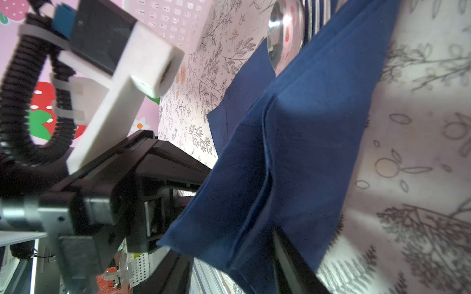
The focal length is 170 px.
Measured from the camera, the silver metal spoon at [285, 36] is 0.12m away.
